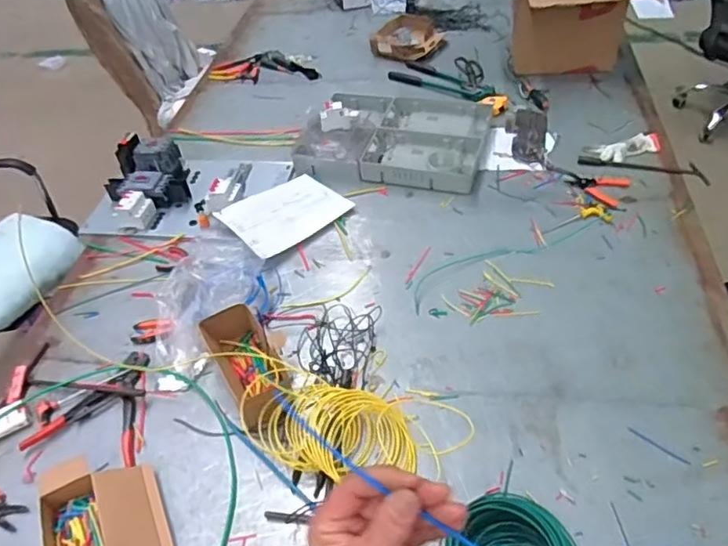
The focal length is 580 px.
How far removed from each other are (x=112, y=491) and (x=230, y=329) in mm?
360

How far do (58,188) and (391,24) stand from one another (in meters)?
1.383

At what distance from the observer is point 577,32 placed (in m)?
1.723

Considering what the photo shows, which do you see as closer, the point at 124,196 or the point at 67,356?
the point at 67,356

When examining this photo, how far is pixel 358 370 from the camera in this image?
44.84 inches

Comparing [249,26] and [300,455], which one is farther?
[249,26]

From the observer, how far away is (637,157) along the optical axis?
1.519 m

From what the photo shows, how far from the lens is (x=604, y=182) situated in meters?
1.475

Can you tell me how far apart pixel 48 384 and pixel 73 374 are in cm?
4.9

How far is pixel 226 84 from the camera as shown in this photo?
77.89 inches

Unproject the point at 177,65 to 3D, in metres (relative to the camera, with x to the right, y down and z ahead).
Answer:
(-0.708, -0.789, 2.212)

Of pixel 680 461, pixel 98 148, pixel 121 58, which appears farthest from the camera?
pixel 98 148

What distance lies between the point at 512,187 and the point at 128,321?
0.964 metres

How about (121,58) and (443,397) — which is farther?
(121,58)

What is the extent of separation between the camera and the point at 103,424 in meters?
1.103

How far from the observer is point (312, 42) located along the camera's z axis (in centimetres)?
208.9

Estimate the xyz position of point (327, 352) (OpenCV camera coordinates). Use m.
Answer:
(-0.073, 0.159, 1.167)

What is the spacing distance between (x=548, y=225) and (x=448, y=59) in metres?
0.779

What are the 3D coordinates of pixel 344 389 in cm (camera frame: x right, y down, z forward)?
(-3.6, 21.4, 107.7)

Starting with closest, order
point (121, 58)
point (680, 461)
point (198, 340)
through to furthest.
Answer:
point (680, 461) → point (198, 340) → point (121, 58)

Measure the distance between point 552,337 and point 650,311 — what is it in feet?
0.674

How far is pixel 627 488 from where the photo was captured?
953 millimetres

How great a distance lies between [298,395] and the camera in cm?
104.2
